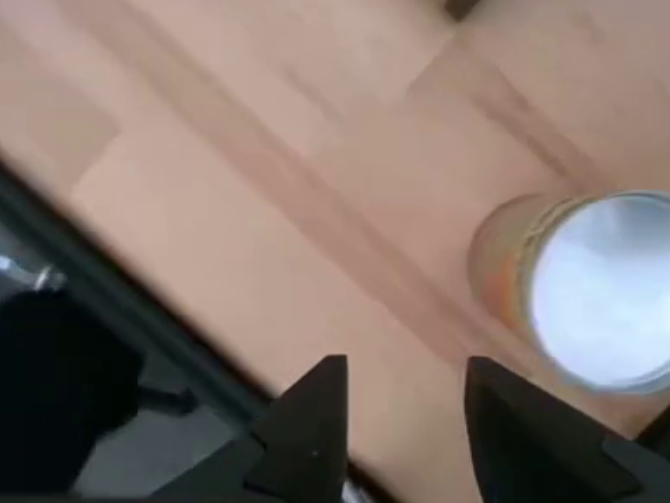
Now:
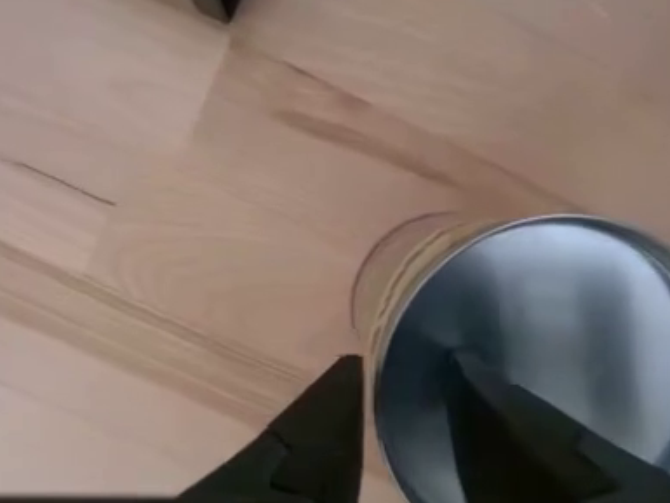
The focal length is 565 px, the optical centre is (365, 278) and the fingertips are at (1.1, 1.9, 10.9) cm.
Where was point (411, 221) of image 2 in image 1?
[533, 196]
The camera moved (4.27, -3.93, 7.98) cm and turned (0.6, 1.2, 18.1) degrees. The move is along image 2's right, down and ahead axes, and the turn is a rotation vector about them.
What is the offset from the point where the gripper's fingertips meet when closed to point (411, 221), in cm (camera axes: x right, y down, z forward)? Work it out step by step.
Match in image 1: (533, 196)
Lens distortion: small
Corrected for the turn = (533, 196) rotated by (-0.6, -1.2, -18.1) degrees = (488, 156)
Shift in x = 488 - 411 = 77 px
Pixels from centre = 488 - 365 = 123 px
Depth = (focal length * move right - pixels from centre * move ahead) / shift = (565 * 4.27 - 123 * 7.98) / 77 = (2412.55 - 981.54) / 77 = 1431.01 / 77 = 18.6 cm
Right of the camera = (x - centre x) * depth / focal length = (411 - 365) * 18.6 / 565 = 1.5 cm
Down from the camera = (y - centre y) * depth / focal length = (221 - 278) * 18.6 / 565 = -1.9 cm
Offset = (right, down, depth) - fingertips = (1.5, -1.9, 18.6) - (1.1, 1.9, 10.9) = (0.4, -3.8, 7.7) cm
Between the fingers? no
